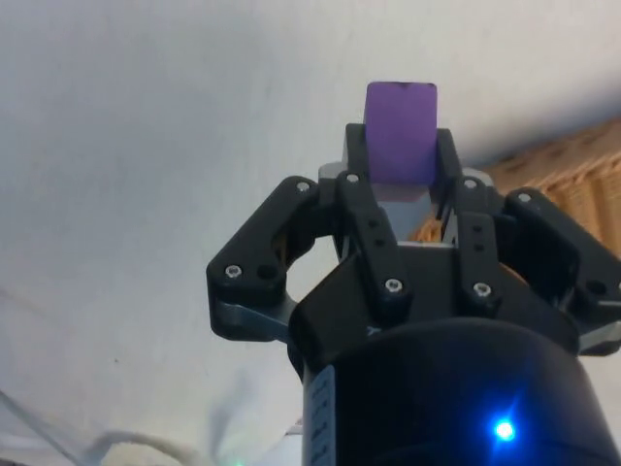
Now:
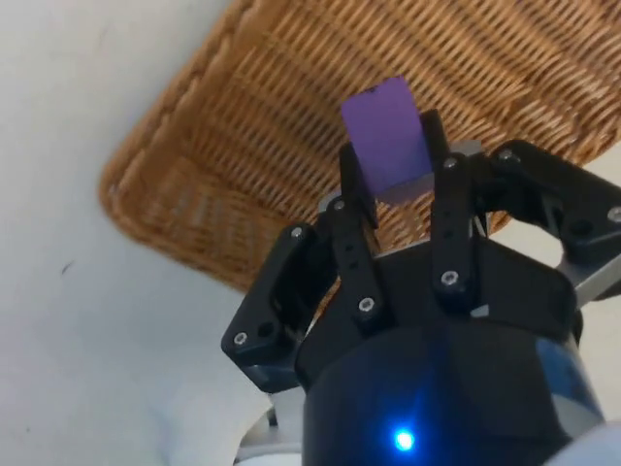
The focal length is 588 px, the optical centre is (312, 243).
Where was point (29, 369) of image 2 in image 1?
[166, 315]
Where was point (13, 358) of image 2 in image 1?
[160, 302]
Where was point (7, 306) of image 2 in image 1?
[195, 261]
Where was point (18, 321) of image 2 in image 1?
[193, 275]
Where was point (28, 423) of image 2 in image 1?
[121, 358]
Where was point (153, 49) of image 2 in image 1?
[468, 131]
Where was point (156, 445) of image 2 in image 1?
[218, 406]
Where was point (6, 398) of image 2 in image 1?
[121, 332]
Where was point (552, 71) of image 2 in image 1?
out of view
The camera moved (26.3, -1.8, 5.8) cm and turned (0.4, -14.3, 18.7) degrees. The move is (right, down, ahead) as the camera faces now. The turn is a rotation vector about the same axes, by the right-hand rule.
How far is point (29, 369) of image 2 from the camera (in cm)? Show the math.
In image 1: (166, 315)
Lens distortion: small
Corrected for the turn = (166, 315) rotated by (-0.4, 14.3, -18.7) degrees = (344, 336)
Disparity in x = 344 − 29 = 315 px
Pixels from centre = 344 − 312 = 32 px
Depth = (focal length × move right − pixels from centre × move ahead) / disparity = (588 × 26.3 − 32 × 5.8) / 315 = (15464.4 − 185.6) / 315 = 15278.8 / 315 = 48.5 cm
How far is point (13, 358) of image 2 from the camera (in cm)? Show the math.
In image 1: (160, 302)
Lens distortion: small
Corrected for the turn = (160, 302) rotated by (-0.4, 14.3, -18.7) degrees = (334, 325)
Disparity in x = 334 − 13 = 321 px
Pixels from centre = 334 − 312 = 22 px
Depth = (focal length × move right − pixels from centre × move ahead) / disparity = (588 × 26.3 − 22 × 5.8) / 321 = (15464.4 − 127.6) / 321 = 15336.8 / 321 = 47.8 cm
